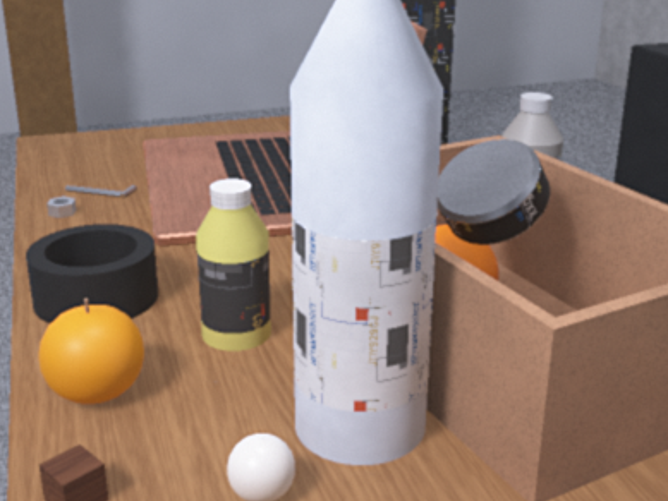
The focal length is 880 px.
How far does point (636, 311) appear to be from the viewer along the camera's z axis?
50.6cm

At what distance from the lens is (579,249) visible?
72.5 centimetres

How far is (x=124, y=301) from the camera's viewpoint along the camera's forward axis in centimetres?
72.3

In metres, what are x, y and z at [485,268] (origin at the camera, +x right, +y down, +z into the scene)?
(0.117, 0.014, 0.683)

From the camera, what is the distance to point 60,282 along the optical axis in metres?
0.703

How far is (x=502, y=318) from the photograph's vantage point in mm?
517

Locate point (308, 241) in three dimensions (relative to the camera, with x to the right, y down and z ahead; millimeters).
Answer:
(-15, -6, 515)

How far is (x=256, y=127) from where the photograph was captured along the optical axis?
1.240 meters

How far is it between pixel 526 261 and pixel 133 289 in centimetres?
34.4

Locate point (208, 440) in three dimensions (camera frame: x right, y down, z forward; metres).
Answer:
(-0.082, 0.124, 0.585)

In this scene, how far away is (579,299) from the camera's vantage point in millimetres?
737

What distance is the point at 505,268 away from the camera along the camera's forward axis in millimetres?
817

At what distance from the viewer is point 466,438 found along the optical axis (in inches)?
22.77

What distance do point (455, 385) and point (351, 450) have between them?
0.081m
